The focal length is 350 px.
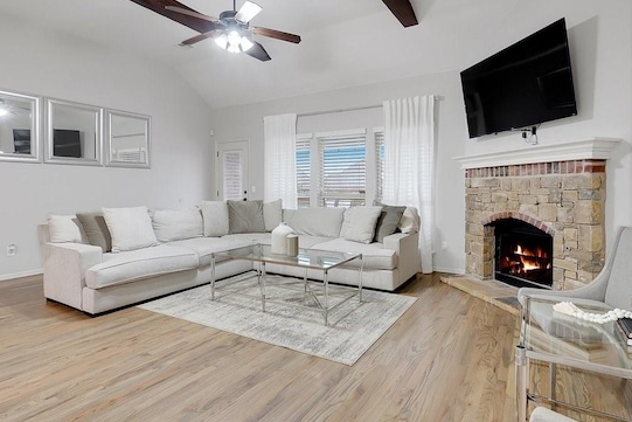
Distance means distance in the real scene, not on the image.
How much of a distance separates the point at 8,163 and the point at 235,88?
342cm

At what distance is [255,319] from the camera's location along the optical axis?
3118mm

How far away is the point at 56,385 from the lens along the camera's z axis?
2.16 m

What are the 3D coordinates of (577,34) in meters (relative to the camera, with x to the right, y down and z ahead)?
(2.33, -1.57, 2.94)

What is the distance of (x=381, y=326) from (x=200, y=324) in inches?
59.9

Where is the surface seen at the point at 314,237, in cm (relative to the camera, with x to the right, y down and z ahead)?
(-1, 36, 475)

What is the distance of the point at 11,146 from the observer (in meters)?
4.58

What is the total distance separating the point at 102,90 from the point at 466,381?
6041mm

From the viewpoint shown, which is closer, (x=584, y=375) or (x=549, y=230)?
(x=584, y=375)

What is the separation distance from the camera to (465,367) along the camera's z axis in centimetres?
223

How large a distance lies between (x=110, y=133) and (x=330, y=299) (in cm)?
440

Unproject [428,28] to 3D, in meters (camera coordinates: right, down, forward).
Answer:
(1.40, -2.27, 4.20)

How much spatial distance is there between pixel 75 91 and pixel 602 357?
635 cm

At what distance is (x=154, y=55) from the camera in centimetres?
586

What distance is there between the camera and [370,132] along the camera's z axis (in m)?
5.24

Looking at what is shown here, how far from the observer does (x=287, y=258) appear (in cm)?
334

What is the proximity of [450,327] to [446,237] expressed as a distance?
2008 millimetres

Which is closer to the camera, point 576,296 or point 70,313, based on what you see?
point 576,296

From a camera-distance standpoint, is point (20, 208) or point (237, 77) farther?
point (237, 77)

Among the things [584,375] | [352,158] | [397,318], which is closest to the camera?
[584,375]

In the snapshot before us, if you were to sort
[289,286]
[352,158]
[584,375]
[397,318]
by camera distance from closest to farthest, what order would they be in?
1. [584,375]
2. [397,318]
3. [289,286]
4. [352,158]

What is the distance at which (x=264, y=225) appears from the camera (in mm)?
5266

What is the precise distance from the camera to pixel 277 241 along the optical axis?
353cm
